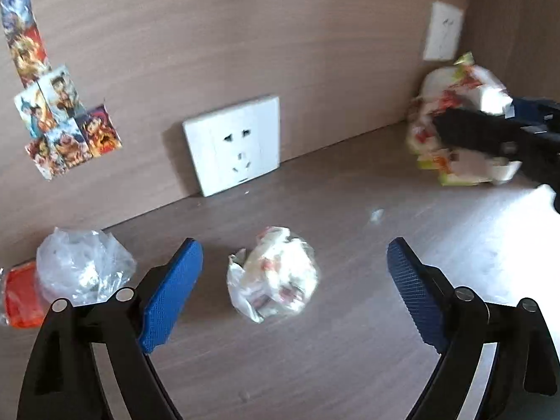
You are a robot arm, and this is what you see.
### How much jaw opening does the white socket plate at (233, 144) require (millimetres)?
about 85 millimetres

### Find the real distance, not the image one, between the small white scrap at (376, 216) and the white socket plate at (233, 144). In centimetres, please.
about 14.7 centimetres

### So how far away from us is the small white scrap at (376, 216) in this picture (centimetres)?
about 23.4 centimetres

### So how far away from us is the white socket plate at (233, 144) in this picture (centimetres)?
about 21.9 centimetres

